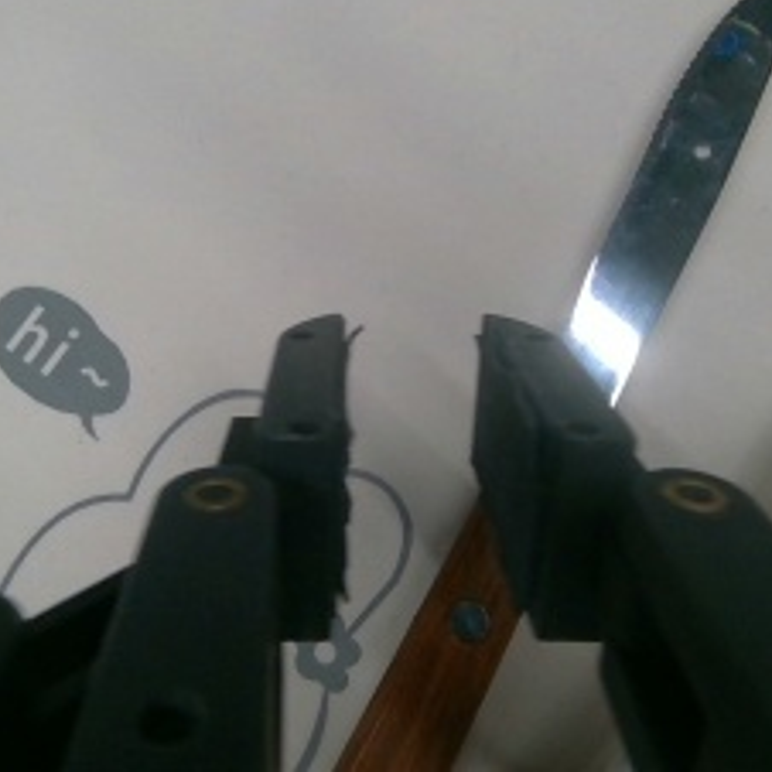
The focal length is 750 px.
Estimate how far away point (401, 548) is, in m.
0.12
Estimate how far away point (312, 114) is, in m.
0.15
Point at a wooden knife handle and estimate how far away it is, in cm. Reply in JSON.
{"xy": [421, 708], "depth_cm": 11.0}
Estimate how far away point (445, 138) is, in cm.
14.4
